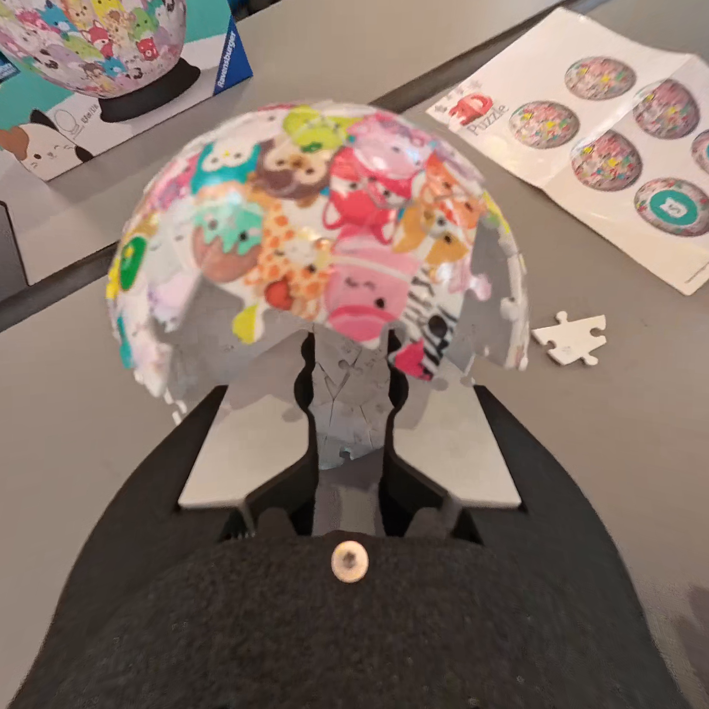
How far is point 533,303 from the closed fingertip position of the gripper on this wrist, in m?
0.116

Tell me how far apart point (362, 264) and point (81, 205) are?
296mm

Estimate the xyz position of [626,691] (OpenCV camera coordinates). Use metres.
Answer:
(0.034, 0.042, 0.037)

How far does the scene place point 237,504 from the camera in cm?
6.1

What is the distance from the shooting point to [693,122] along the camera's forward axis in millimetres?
201

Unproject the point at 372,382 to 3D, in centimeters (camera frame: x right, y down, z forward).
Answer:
(1.0, 1.5, 16.1)

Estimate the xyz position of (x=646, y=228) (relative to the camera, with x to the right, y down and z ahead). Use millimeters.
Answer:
(179, -78, 182)

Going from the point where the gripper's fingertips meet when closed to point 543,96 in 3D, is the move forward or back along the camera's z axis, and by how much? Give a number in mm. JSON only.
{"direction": "forward", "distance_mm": 75}

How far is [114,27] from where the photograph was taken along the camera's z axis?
0.191 m

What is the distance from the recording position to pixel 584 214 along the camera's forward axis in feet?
0.624

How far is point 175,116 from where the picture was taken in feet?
0.808

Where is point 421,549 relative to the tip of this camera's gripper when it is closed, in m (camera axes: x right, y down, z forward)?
(0.013, 0.043, -0.093)

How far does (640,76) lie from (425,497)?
0.330 metres

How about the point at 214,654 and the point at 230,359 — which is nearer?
the point at 214,654

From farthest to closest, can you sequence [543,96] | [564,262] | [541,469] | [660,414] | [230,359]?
[543,96], [564,262], [660,414], [230,359], [541,469]

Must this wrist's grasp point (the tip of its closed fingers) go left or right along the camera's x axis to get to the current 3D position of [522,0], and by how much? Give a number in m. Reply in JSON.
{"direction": "right", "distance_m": 0.139}

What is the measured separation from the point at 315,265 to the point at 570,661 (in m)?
0.067

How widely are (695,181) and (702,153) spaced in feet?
0.079

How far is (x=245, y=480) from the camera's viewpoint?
6.6 cm

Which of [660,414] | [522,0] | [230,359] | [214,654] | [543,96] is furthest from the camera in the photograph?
[522,0]

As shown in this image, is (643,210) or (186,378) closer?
(186,378)

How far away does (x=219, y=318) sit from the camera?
63mm

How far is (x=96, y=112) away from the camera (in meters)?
0.220

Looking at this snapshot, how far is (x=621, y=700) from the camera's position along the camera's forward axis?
1.44 inches

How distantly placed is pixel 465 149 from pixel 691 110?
0.498 ft

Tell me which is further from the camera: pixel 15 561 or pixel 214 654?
pixel 15 561

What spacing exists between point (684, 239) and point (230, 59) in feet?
1.121
